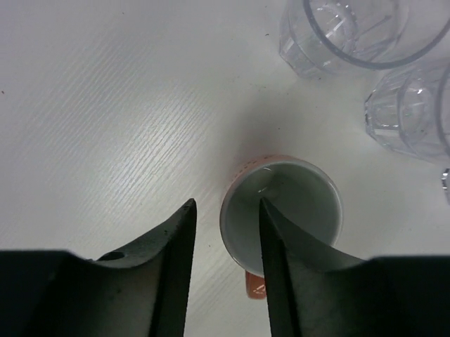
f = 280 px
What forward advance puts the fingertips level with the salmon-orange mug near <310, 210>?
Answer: 1.1 centimetres
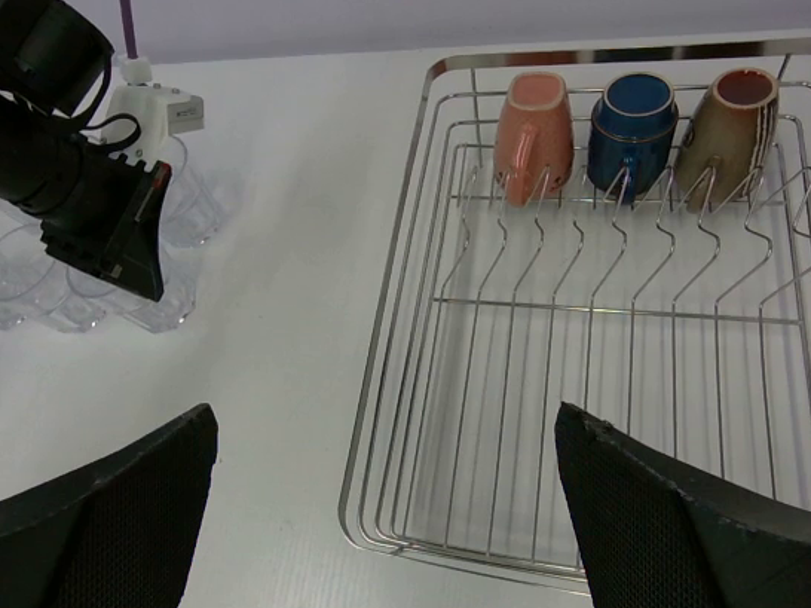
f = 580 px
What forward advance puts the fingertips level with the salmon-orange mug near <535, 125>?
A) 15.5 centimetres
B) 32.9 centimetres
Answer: B) 32.9 centimetres
